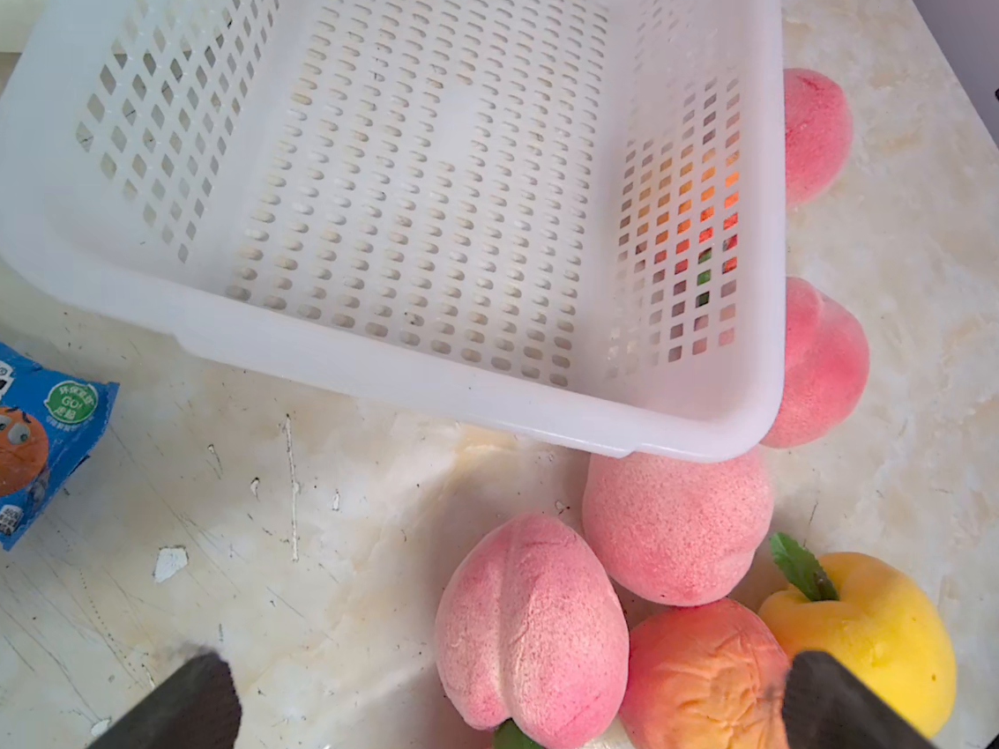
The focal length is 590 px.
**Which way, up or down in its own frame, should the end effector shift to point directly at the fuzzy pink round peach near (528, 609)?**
Down.

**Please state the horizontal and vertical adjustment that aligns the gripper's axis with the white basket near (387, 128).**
Left: 2.4 inches; up: 1.9 inches.

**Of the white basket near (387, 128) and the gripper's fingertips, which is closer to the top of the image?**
The white basket near (387, 128).

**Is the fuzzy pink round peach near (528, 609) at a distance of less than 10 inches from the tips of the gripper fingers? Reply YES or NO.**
YES.

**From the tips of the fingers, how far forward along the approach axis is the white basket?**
Roughly 10.6 inches.

